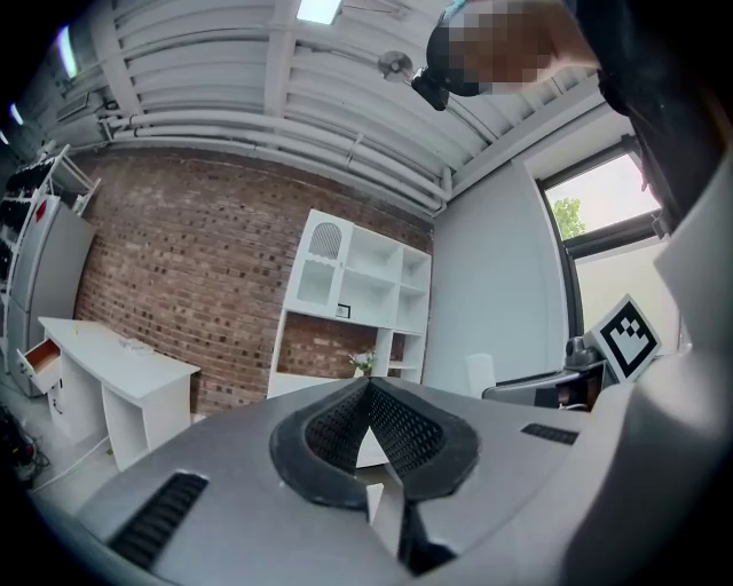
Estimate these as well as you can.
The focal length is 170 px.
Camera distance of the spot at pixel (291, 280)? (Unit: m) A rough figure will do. about 0.91 m
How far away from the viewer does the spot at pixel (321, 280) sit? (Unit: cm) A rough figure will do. about 100 cm
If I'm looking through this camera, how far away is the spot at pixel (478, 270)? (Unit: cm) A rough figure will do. about 130 cm
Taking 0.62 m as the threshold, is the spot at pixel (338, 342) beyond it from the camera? yep
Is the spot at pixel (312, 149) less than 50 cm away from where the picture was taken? nope
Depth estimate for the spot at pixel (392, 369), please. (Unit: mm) about 1347 mm
